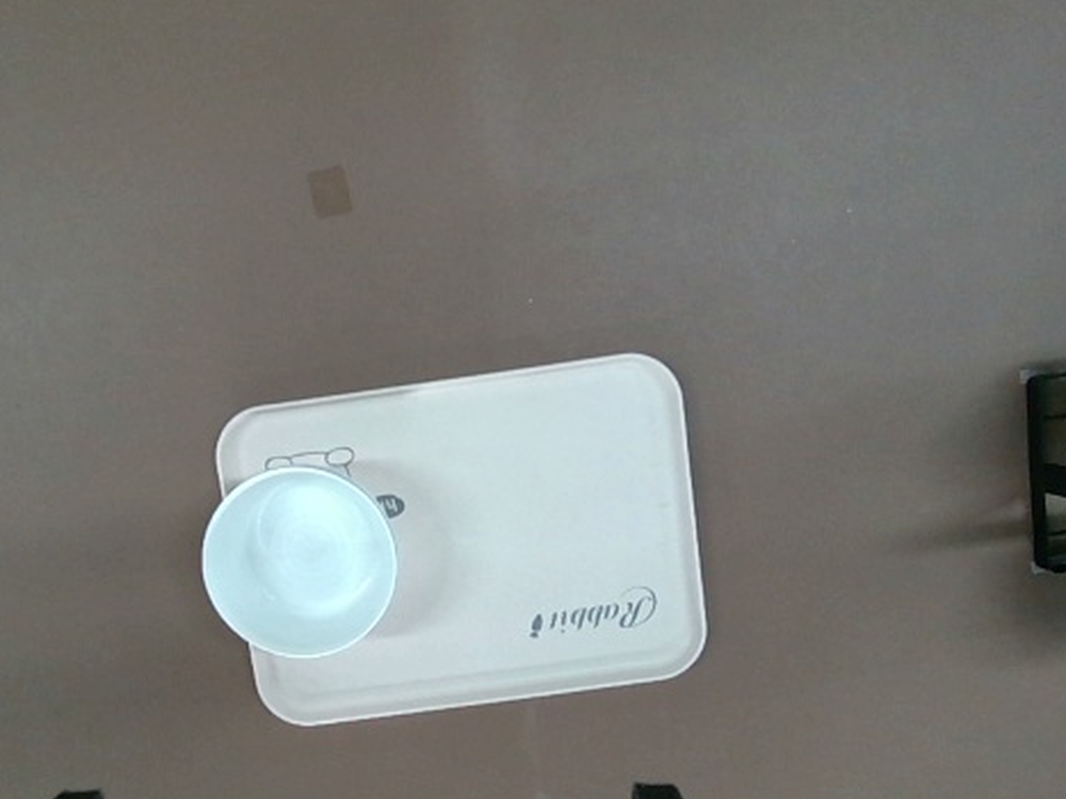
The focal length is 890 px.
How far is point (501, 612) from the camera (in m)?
0.596
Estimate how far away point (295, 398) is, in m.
0.582
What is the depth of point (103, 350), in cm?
58.1
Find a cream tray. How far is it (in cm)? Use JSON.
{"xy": [585, 503], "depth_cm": 58.5}
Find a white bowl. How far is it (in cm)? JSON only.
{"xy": [297, 565], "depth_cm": 58.1}
